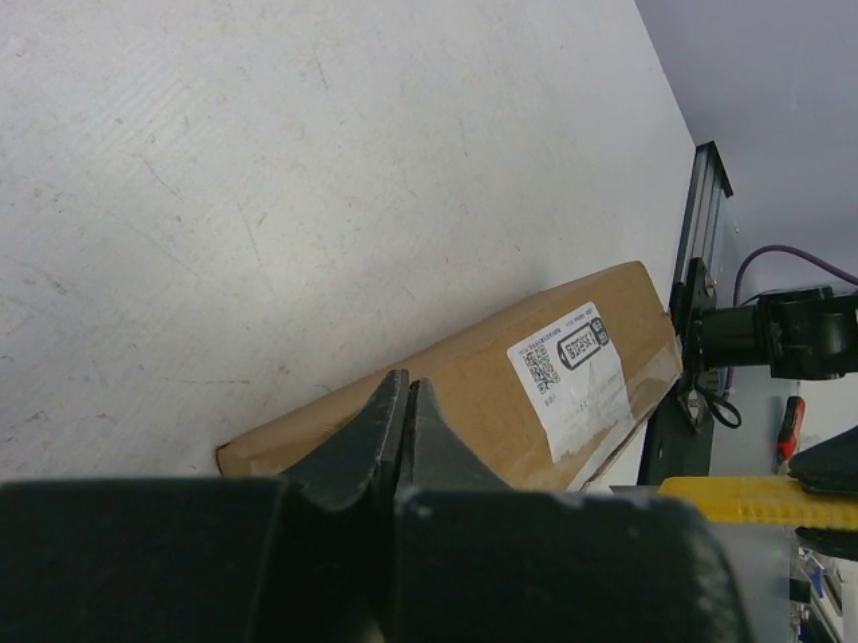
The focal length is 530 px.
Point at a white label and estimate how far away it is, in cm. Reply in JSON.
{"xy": [567, 365], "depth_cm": 21.6}
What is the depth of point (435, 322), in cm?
27.4
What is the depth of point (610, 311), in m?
0.255
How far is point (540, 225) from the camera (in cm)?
36.1
